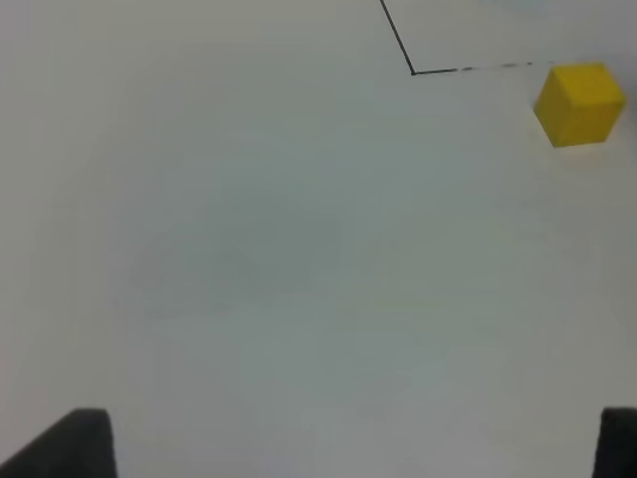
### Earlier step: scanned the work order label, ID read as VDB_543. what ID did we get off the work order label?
The work order ID was VDB_543.

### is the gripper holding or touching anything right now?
No, there's nothing between the fingers.

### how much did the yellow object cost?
I can't tell its price from a photo.

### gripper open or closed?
It's open, with the two dark fingertips far apart at the bottom corners.

### Find the distance between the spot at <545, 73> and the camera.
55 centimetres

### Which has more distance from the camera: the spot at <134, 319> or the yellow cube at pixel <579, 105>?
the yellow cube at pixel <579, 105>

